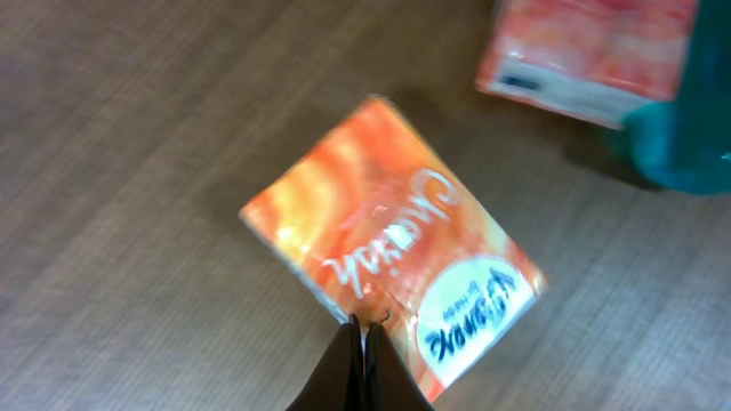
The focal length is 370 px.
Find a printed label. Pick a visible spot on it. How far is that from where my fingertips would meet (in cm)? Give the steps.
Where the fingertips would meet: at (361, 340), depth ≈ 9.5 cm
Printed label: at (478, 297), depth ≈ 9.5 cm
Forward = object depth − fingertip depth = 9.5 − 9.5 = 0.0 cm
Right of the fingertips ≈ 3.0 cm
Down from the fingertips ≈ -1.1 cm
Distance = √(forward² + right² + down²) = √(0.0² + 3.0² + (-1.1)²) = 3.2 cm
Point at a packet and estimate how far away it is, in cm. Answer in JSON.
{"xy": [585, 57], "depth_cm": 10.8}
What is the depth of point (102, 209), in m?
0.122
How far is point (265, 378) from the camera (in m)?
0.119
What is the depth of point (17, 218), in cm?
12.1
